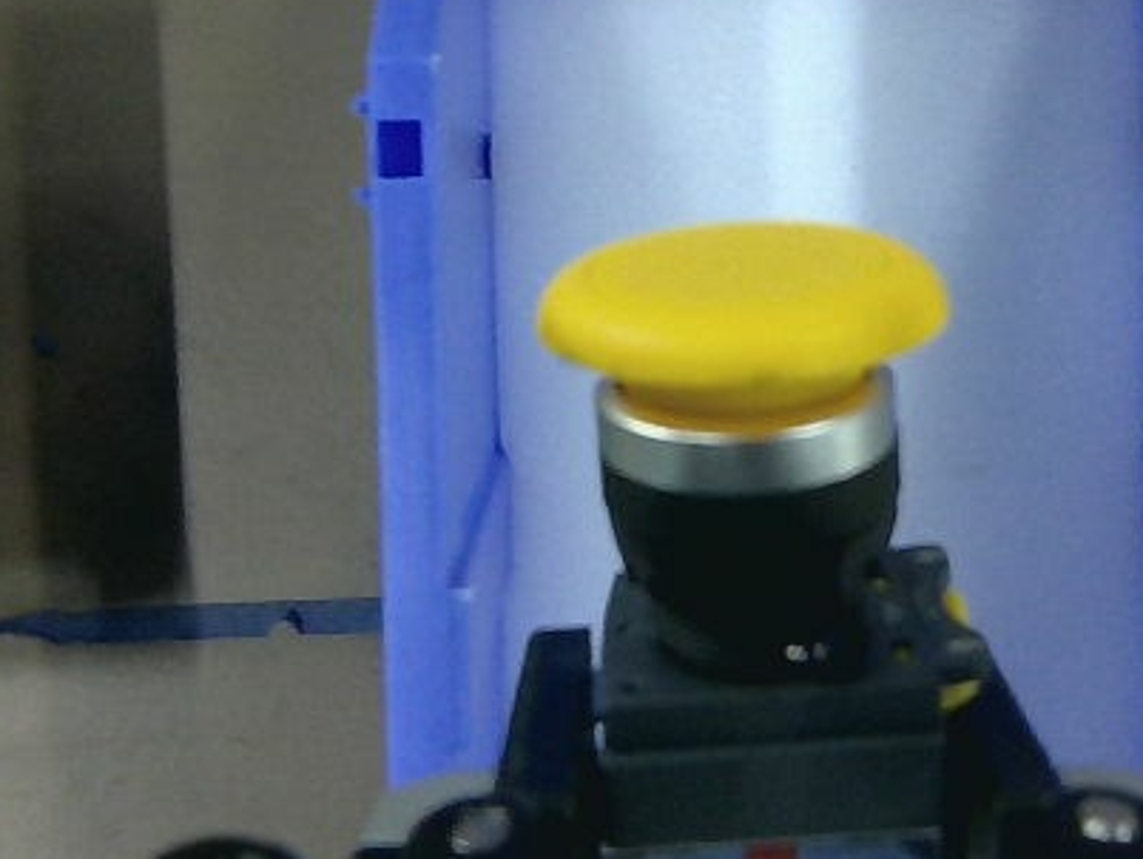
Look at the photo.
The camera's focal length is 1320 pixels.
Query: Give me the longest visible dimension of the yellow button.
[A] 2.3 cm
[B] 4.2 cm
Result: [B]
